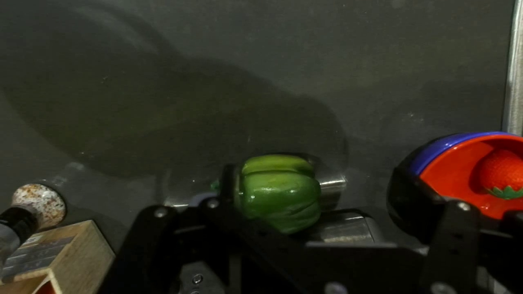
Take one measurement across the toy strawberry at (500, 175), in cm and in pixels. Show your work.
True size ≈ 5.2 cm
Edges: (500, 149), (500, 197)
Apparent size = 197 - 149 = 48 px
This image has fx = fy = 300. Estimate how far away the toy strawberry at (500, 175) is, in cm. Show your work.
Depth = focal length · true size / apparent size = 300 · 5.2 / 48 = 32.5 cm
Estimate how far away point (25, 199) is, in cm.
35.2
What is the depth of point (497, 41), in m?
0.296
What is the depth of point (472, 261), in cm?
8.2
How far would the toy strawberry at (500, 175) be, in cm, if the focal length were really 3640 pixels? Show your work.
Depth = focal length · true size / apparent size = 3640 · 5.2 / 48 = 394.3 cm
